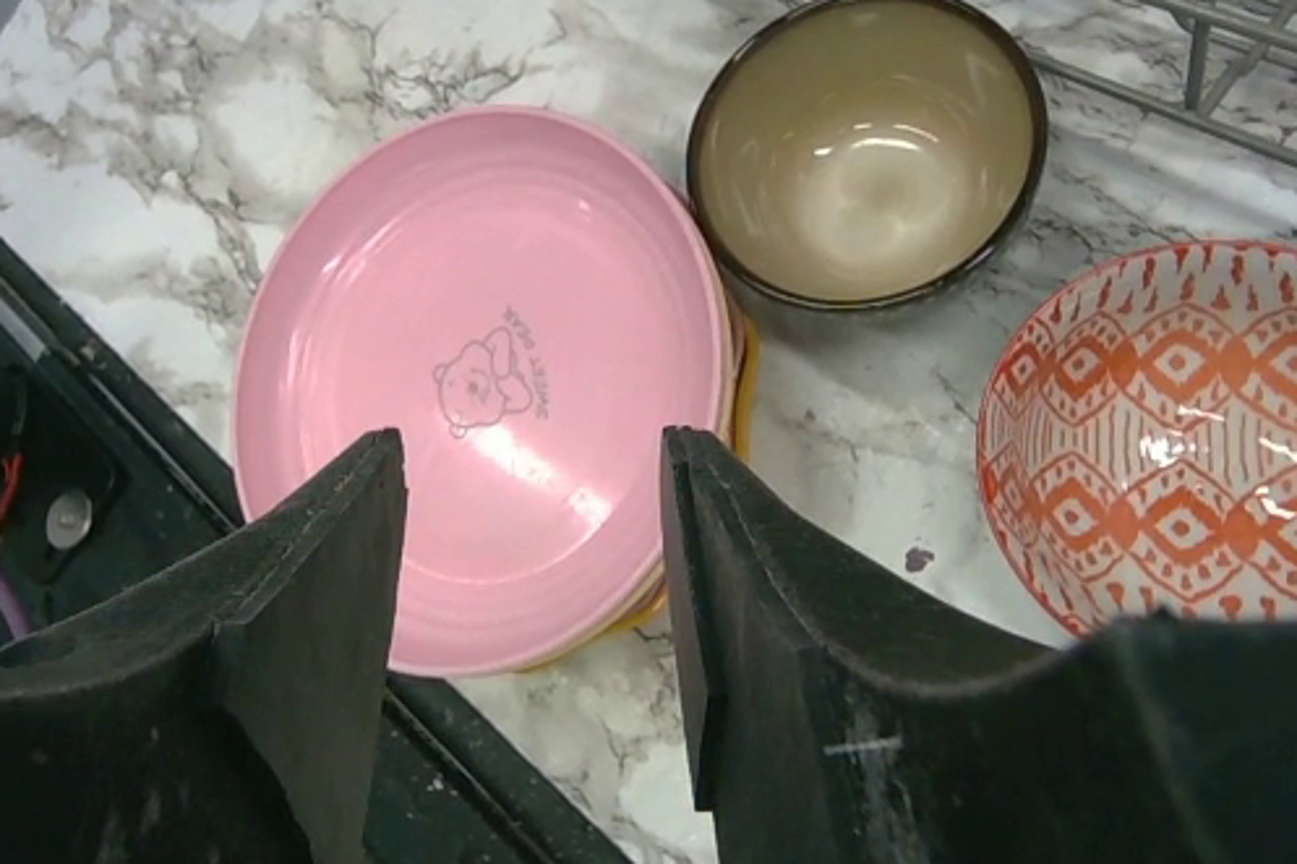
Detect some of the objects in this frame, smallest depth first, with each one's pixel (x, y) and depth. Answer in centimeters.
1. yellow plate: [653, 599]; 35.4 cm
2. pink plate: [515, 293]; 37.7 cm

